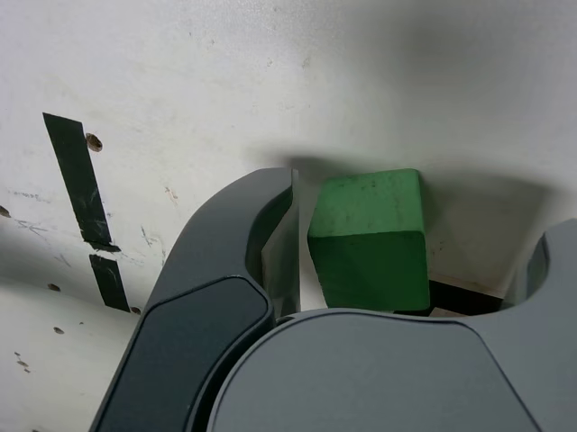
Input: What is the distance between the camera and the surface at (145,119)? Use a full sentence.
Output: From the viewpoint of this photo, the surface at (145,119) is 14.9 centimetres away.
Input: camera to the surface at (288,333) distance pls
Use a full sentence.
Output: From where the picture was taken, the surface at (288,333) is about 6.2 centimetres away.
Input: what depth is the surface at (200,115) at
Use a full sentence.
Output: The surface at (200,115) lies at roughly 14.3 centimetres from the camera.
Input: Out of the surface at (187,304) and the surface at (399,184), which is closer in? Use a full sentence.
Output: Comparing the surface at (187,304) with the surface at (399,184), the nearer to the camera is the surface at (187,304).
